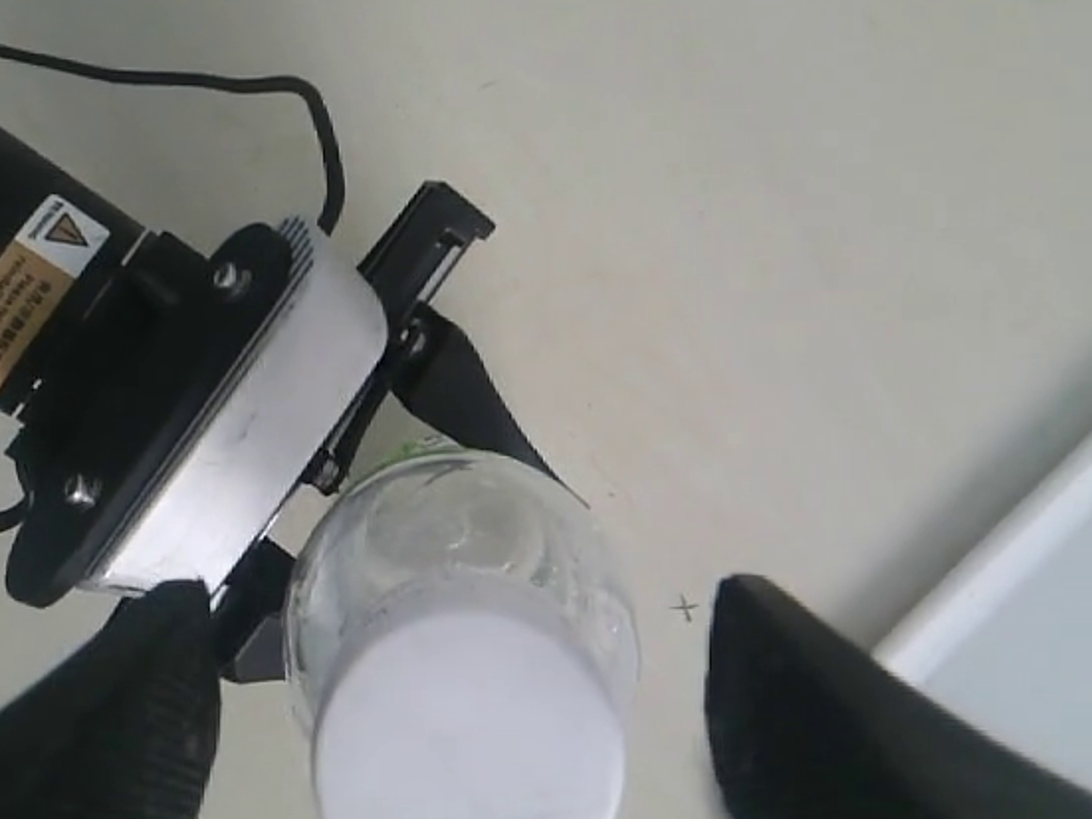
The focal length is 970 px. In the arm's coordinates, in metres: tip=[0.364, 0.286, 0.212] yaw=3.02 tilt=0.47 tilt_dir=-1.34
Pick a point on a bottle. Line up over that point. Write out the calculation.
Bottle: at (464, 635)
Where the gripper would land: (468, 657)
Gap right in the image ≈ 0.000 m
Gap up in the image ≈ 0.002 m
Image right, in the arm's axes = (cos(yaw), sin(yaw)) = (cos(3.02), sin(3.02)) = (-0.993, 0.121)
Image up, in the arm's axes = (-sin(yaw), cos(yaw)) = (-0.121, -0.993)
Move = gap right * image right + gap up * image up = 0.000 * (-0.993, 0.121) + 0.002 * (-0.121, -0.993) = (0.000, -0.002) m
Target = tip + move = (0.364, 0.286) + (0.000, -0.002) = (0.364, 0.284) m
Length of the move = sqrt(0.000^2 + (-0.002)^2) = 0.002 m
Lined up already (within 0.02 m)? 0.002 < 0.02, so yes
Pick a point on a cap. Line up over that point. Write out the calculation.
Cap: at (468, 738)
Where the gripper would land: (468, 657)
Gap right in the image ≈ 0.000 m
Gap up in the image ≈ -0.010 m
Image right, in the arm's axes = (cos(yaw), sin(yaw)) = (cos(3.02), sin(3.02)) = (-0.993, 0.121)
Image up, in the arm's axes = (-sin(yaw), cos(yaw)) = (-0.121, -0.993)
Move = gap right * image right + gap up * image up = 0.000 * (-0.993, 0.121) + (-0.010) * (-0.121, -0.993) = (0.001, 0.010) m
Target = tip + move = (0.364, 0.286) + (0.001, 0.010) = (0.365, 0.296) m
Length of the move = sqrt(0.001^2 + 0.010^2) = 0.010 m
Lined up already (within 0.02 m)? 0.010 < 0.02, so yes
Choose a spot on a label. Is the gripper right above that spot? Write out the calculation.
Label: at (14, 298)
Where the gripper would land: (468, 657)
Gap right in the image ≈ -0.106 m
Gap up in the image ≈ 0.057 m
Image right, in the arm's axes = (cos(yaw), sin(yaw)) = (cos(3.02), sin(3.02)) = (-0.993, 0.121)
Image up, in the arm's axes = (-sin(yaw), cos(yaw)) = (-0.121, -0.993)
Move = gap right * image right + gap up * image up = -0.106 * (-0.993, 0.121) + 0.057 * (-0.121, -0.993) = (0.098, -0.069) m
Target = tip + move = (0.364, 0.286) + (0.098, -0.069) = (0.462, 0.217) m
Length of the move = sqrt(0.098^2 + (-0.069)^2) = 0.120 m
Lined up (within 0.02 m)? 0.120 >= 0.02, so no
